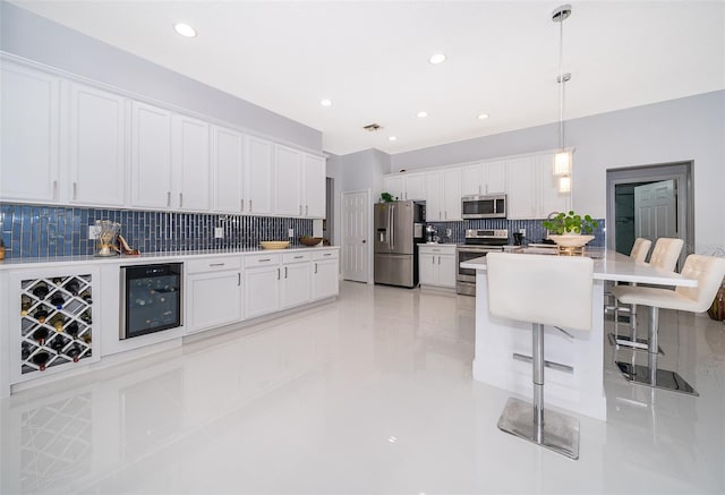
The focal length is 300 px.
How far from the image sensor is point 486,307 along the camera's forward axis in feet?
7.26

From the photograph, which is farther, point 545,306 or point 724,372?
point 724,372

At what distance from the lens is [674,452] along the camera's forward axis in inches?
58.7

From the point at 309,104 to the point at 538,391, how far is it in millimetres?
4073

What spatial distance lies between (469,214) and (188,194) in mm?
4463

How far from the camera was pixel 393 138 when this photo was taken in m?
5.72

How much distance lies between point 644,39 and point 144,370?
204 inches

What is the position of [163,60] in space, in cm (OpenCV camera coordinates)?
(-208, -195, 312)

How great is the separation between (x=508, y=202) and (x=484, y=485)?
15.3ft

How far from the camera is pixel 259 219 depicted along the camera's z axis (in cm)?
437

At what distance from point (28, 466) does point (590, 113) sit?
672 centimetres

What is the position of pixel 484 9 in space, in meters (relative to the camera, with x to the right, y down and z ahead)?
(0.97, -1.89, 2.38)

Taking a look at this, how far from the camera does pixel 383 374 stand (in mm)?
2352

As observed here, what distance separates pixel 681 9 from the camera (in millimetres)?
2373

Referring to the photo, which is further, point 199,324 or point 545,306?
point 199,324

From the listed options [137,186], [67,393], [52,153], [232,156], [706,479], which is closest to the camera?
[706,479]

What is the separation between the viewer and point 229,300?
327 cm

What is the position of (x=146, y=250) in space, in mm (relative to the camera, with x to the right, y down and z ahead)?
(-2305, 36, 3195)

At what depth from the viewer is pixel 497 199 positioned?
17.0ft

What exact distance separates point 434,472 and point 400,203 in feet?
16.1

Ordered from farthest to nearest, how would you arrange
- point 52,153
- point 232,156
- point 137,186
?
point 232,156
point 137,186
point 52,153

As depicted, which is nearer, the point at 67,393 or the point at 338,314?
the point at 67,393

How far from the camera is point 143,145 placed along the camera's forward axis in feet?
9.64
